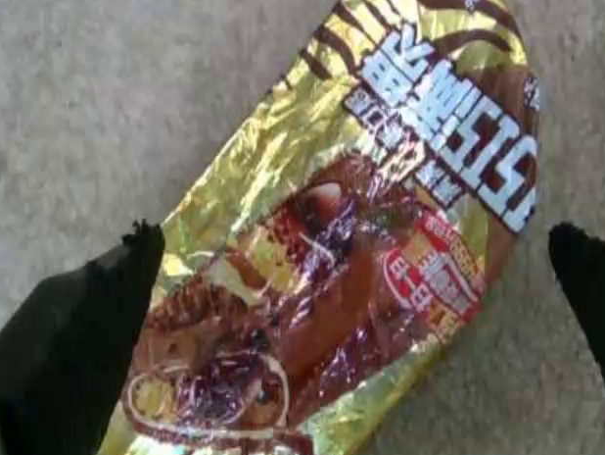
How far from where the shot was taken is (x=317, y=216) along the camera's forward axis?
0.438 ft

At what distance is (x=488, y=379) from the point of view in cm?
13.3

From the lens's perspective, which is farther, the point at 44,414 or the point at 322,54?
the point at 322,54

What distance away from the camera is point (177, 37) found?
0.162 meters

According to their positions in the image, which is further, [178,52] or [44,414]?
[178,52]

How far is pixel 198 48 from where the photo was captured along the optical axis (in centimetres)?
16.0

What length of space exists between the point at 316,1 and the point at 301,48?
0.041 feet

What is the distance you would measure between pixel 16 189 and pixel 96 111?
0.035 metres

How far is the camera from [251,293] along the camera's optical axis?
5.36 inches

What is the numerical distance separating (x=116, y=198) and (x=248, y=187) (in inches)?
1.98

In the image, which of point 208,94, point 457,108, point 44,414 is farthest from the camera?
point 208,94

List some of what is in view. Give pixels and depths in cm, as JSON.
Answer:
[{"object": "wrapper", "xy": [321, 283], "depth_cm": 13.2}]

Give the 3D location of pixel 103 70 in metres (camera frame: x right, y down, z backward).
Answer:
(-0.068, -0.040, -0.165)

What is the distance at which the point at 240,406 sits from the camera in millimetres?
134

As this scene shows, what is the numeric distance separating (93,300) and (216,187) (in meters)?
0.057

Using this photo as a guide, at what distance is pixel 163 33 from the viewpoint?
16.3cm

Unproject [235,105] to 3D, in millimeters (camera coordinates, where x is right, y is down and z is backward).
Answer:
(-21, -29, -155)

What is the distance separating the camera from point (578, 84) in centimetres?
13.6
